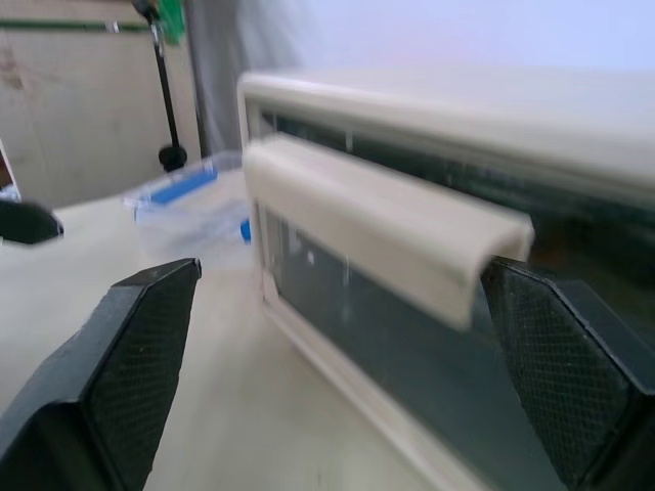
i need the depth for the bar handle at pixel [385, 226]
about 0.119 metres
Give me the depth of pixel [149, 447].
about 0.070 metres
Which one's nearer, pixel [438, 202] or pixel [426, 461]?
pixel [438, 202]
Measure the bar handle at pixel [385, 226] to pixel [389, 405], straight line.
about 0.140 metres
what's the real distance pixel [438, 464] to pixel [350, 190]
about 0.143 metres
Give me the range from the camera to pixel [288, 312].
about 0.284 metres
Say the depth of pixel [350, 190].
about 0.138 metres
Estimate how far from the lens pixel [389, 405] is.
about 0.221 metres
